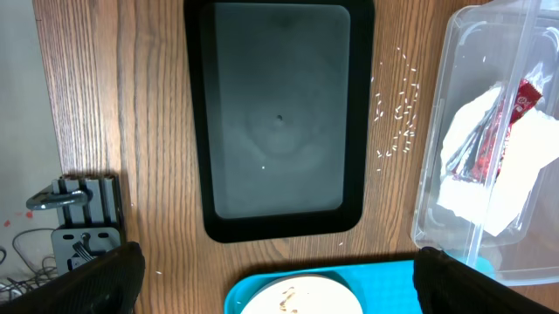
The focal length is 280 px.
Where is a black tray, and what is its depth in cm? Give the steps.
Pixel: (280, 52)
Endpoints: (195, 121), (367, 121)
Apparent size = 367 − 195 = 172 px
Actual size ≈ 20.6 cm
Distance from the camera = focal length × actual size ÷ apparent size = 280 × 20.6 ÷ 172 = 33.5 cm
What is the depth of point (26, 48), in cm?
85.7
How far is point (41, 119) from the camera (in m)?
0.914
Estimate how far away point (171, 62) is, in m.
0.302
